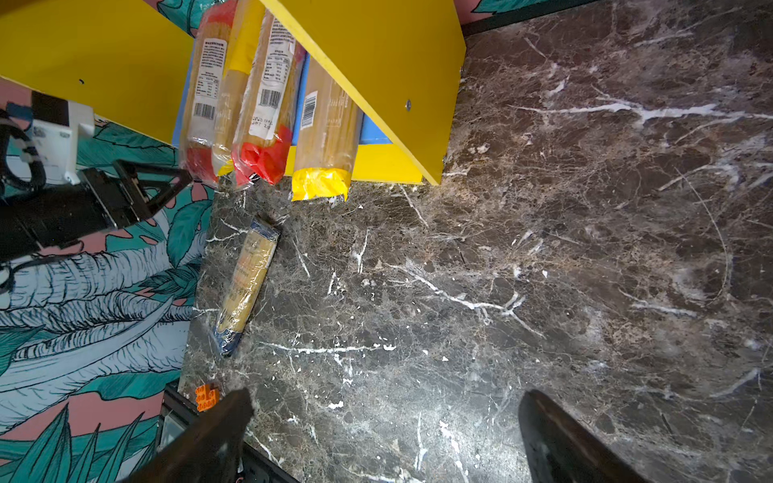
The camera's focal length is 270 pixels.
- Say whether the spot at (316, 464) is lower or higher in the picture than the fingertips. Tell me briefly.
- The spot at (316, 464) is lower in the picture.
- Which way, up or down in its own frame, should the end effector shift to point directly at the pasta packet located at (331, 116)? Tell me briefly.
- Go up.
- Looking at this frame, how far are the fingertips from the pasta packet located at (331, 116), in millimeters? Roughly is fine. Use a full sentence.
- The pasta packet located at (331, 116) is located 272 millimetres from the end effector's fingertips.
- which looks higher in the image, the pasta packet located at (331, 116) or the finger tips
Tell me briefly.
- In the image, the pasta packet located at (331, 116) appears higher than the finger tips.
